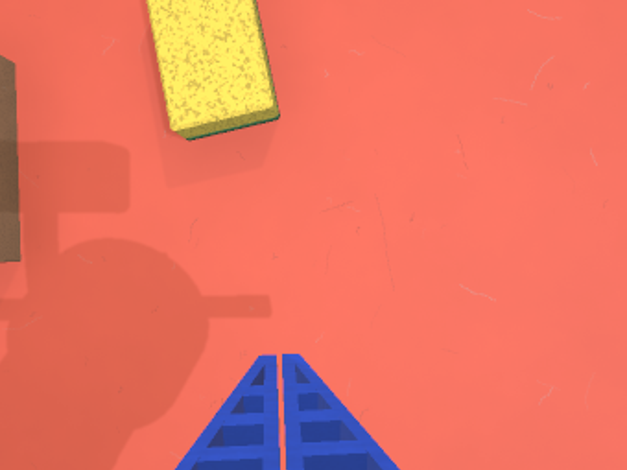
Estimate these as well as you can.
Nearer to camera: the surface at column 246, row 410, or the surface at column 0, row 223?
The surface at column 246, row 410
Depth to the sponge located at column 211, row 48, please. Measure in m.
0.30 m
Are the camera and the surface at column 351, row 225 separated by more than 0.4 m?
No
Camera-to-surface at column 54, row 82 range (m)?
0.34 m
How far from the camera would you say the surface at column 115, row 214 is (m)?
0.33 m
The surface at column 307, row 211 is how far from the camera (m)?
0.32 m
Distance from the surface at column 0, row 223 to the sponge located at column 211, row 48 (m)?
0.17 m
